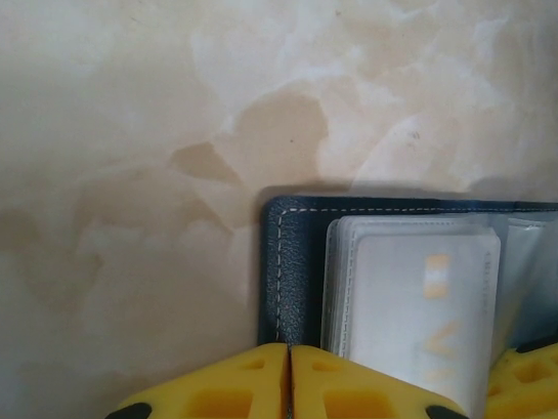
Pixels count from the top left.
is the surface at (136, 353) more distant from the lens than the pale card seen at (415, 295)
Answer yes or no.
no

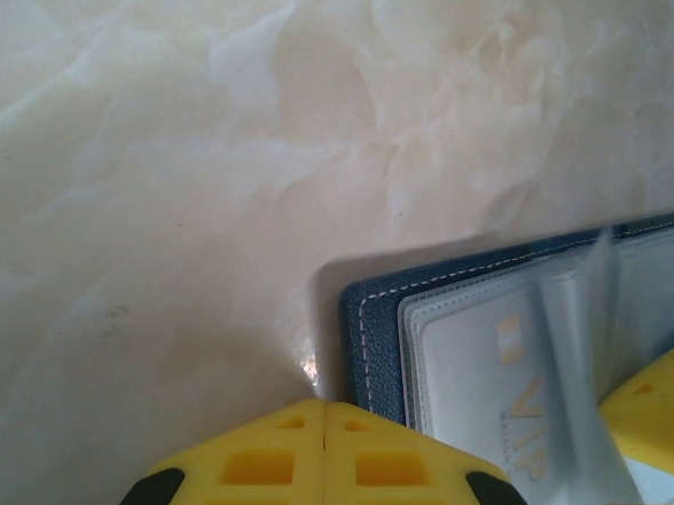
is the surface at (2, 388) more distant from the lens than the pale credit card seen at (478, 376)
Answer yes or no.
no

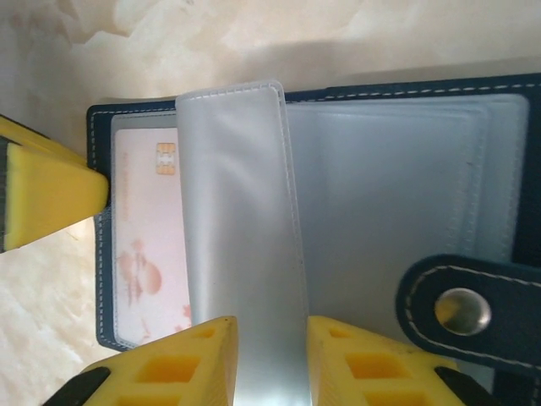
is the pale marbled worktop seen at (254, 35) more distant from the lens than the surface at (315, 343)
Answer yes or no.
yes

